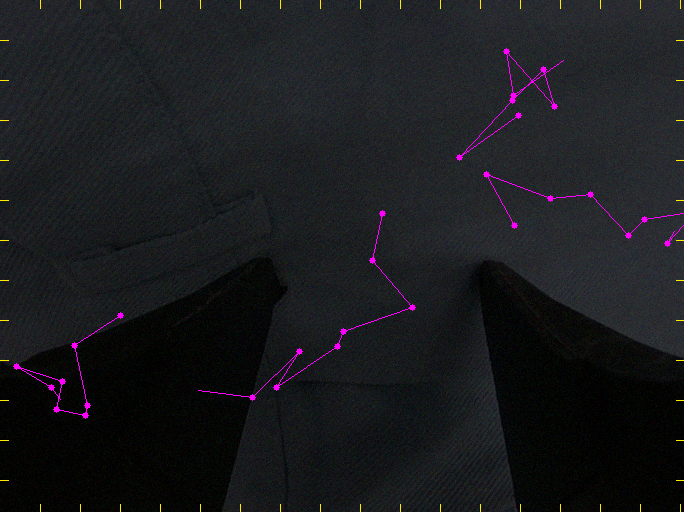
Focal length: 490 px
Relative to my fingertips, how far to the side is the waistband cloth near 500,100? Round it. Looks like 0.04 m right.
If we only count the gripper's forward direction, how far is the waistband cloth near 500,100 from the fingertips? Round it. About 0.03 m along the axis.
